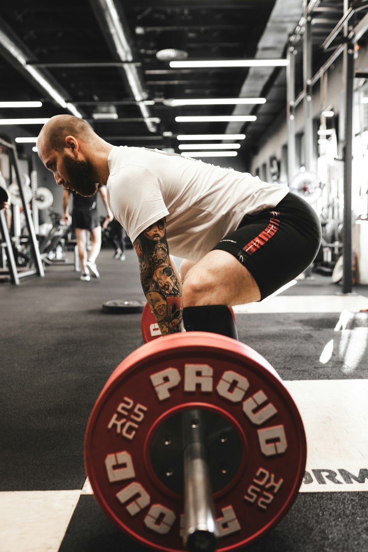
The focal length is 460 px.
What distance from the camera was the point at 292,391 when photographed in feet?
5.37

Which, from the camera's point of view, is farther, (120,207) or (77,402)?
(77,402)

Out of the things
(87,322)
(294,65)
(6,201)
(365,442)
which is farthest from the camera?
(294,65)

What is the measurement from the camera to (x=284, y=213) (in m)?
1.23

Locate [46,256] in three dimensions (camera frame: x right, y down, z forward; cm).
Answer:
(-246, -35, 830)

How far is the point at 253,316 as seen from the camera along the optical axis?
126 inches

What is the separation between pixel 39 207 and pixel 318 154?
8.02 meters

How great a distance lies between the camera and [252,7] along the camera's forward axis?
6789 millimetres

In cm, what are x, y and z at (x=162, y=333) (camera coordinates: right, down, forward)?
(-5, 14, 115)

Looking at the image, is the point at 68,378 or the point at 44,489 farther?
the point at 68,378

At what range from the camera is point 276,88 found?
10.1 meters

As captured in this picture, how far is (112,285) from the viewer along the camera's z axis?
5.08 meters

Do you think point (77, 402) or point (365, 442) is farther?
point (77, 402)

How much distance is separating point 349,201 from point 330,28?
16.3 ft

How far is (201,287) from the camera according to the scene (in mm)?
1098

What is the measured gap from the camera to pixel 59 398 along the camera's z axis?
5.34 ft

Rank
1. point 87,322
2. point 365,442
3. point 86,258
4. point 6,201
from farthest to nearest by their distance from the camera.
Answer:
point 86,258, point 6,201, point 87,322, point 365,442

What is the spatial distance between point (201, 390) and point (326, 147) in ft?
21.4

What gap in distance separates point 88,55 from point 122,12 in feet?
7.59

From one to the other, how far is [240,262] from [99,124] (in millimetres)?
13741

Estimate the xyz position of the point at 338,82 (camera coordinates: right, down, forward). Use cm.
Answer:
(261, -328, 784)

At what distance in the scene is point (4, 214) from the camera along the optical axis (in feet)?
16.4

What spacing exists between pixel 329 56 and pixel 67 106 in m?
5.45
